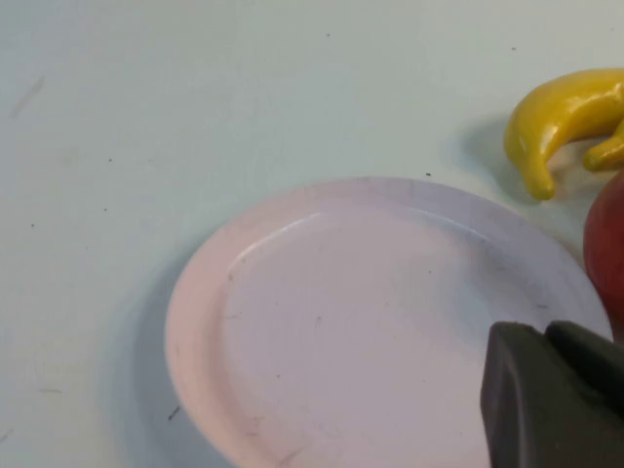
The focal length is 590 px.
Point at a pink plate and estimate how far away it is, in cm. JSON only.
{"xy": [293, 322], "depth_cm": 27.3}
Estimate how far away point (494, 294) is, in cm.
27.6
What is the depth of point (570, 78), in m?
0.351
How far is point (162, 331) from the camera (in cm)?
27.6
